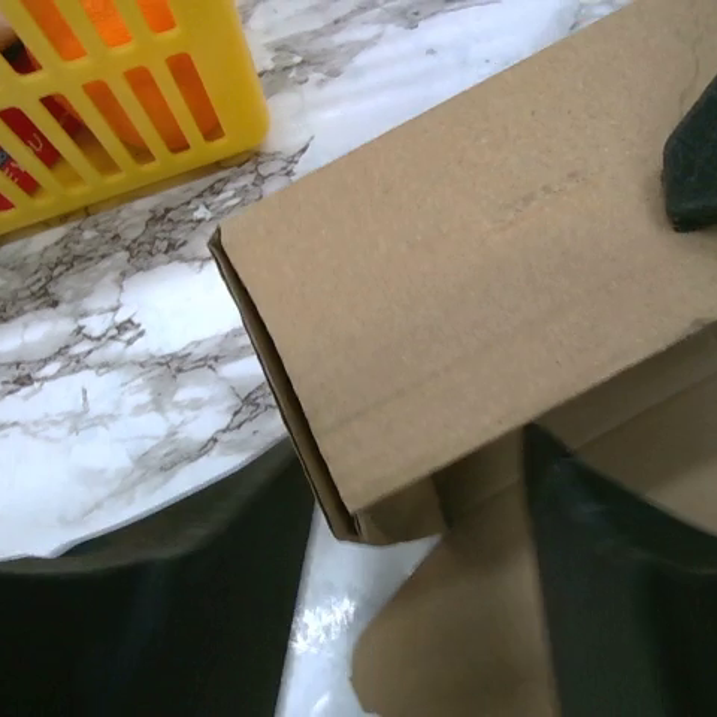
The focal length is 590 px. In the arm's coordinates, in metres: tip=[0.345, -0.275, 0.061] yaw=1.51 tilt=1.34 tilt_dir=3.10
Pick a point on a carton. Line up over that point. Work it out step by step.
Carton: at (483, 275)
Where the gripper would land: (421, 439)
Offset right in the image: about 0.017 m
Offset up in the image: about 0.007 m
Image right, in the arm's axes = (cos(yaw), sin(yaw)) = (cos(1.51), sin(1.51)) = (0.061, 0.998)
Image up, in the arm's axes = (-sin(yaw), cos(yaw)) = (-0.998, 0.061)
Move = offset right * image right + offset up * image up = 0.017 * (0.061, 0.998) + 0.007 * (-0.998, 0.061) = (-0.006, 0.017) m
New position = tip + move = (0.345, -0.275) + (-0.006, 0.017) = (0.339, -0.258) m
Distance to move = sqrt((-0.006)^2 + 0.017^2) = 0.018 m
Lined up to begin with (within 0.02 m)? 0.018 < 0.02, so yes
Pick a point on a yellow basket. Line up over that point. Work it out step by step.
Yellow basket: at (159, 93)
Where the gripper would land: (421, 439)
Offset right in the image: about -0.095 m
Offset up in the image: about 0.128 m
Image right, in the arm's axes = (cos(yaw), sin(yaw)) = (cos(1.51), sin(1.51)) = (0.061, 0.998)
Image up, in the arm's axes = (-sin(yaw), cos(yaw)) = (-0.998, 0.061)
Move = offset right * image right + offset up * image up = -0.095 * (0.061, 0.998) + 0.128 * (-0.998, 0.061) = (-0.134, -0.087) m
New position = tip + move = (0.345, -0.275) + (-0.134, -0.087) = (0.211, -0.362) m
Distance to move = sqrt((-0.134)^2 + (-0.087)^2) = 0.160 m
Lined up to begin with (within 0.02 m)? 0.160 >= 0.02, so no
